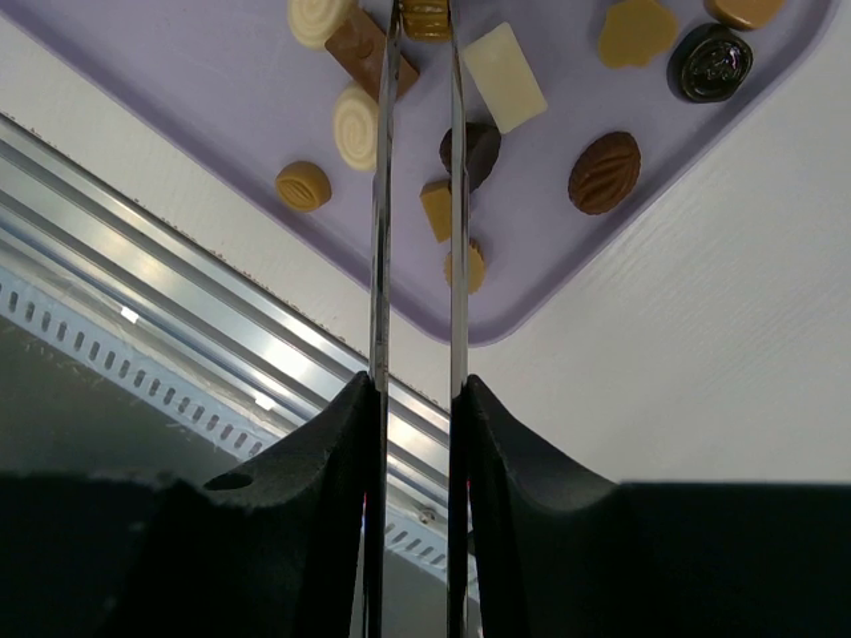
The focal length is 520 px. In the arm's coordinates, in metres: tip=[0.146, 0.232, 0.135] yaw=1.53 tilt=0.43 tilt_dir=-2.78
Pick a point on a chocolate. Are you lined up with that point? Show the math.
Chocolate: pixel (710, 63)
Where the gripper would land: (465, 242)
Gap right in the picture ≈ 0.090 m
Gap up in the picture ≈ 0.082 m
Picture right, in the arm's axes = (cos(yaw), sin(yaw)) = (cos(1.53), sin(1.53)) = (0.041, 0.999)
Picture up, in the arm's axes = (-sin(yaw), cos(yaw)) = (-0.999, 0.041)
Move = gap right * picture right + gap up * picture up = 0.090 * (0.041, 0.999) + 0.082 * (-0.999, 0.041) = (-0.078, 0.093) m
Target = tip + move = (0.146, 0.232) + (-0.078, 0.093) = (0.068, 0.325) m
Distance to move = sqrt((-0.078)^2 + 0.093^2) = 0.121 m
Lined up (within 0.02 m)? 0.121 >= 0.02, so no
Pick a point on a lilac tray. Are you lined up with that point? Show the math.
Lilac tray: pixel (214, 72)
Where the gripper would land: (465, 242)
Gap right in the picture ≈ -0.117 m
Gap up in the picture ≈ 0.075 m
Picture right, in the arm's axes = (cos(yaw), sin(yaw)) = (cos(1.53), sin(1.53)) = (0.041, 0.999)
Picture up, in the arm's axes = (-sin(yaw), cos(yaw)) = (-0.999, 0.041)
Move = gap right * picture right + gap up * picture up = -0.117 * (0.041, 0.999) + 0.075 * (-0.999, 0.041) = (-0.080, -0.114) m
Target = tip + move = (0.146, 0.232) + (-0.080, -0.114) = (0.066, 0.118) m
Distance to move = sqrt((-0.080)^2 + (-0.114)^2) = 0.139 m
Lined up (within 0.02 m)? 0.139 >= 0.02, so no
